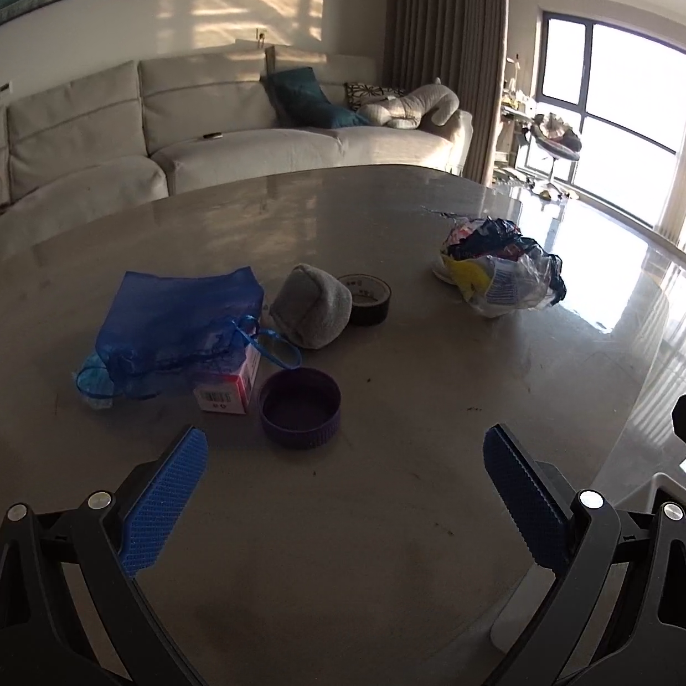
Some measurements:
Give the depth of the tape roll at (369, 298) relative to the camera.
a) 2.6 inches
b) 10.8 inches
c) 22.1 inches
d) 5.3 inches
b)
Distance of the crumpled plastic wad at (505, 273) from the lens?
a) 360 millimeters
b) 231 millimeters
b)
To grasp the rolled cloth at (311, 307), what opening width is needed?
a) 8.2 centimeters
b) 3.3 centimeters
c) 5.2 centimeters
c)
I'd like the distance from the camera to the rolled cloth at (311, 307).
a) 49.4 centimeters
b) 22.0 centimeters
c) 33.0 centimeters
b)
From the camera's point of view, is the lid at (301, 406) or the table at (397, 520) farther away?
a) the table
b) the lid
b)
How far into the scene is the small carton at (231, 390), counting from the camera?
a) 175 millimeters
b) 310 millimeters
a)
